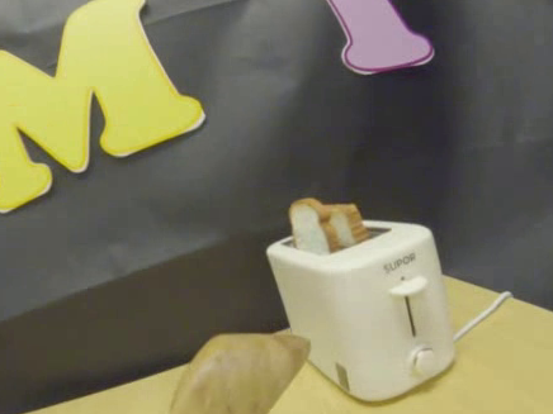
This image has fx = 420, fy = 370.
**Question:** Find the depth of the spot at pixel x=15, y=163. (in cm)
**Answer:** approximately 51.6 centimetres

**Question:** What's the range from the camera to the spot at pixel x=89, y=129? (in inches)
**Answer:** approximately 20.5 inches

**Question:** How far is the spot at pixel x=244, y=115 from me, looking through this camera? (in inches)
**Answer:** approximately 20.8 inches

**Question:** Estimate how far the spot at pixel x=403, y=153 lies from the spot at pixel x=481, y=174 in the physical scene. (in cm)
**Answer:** approximately 13.4 centimetres

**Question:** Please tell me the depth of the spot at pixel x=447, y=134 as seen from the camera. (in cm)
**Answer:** approximately 55.9 centimetres

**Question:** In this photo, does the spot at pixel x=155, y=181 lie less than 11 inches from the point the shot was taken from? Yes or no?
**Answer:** no

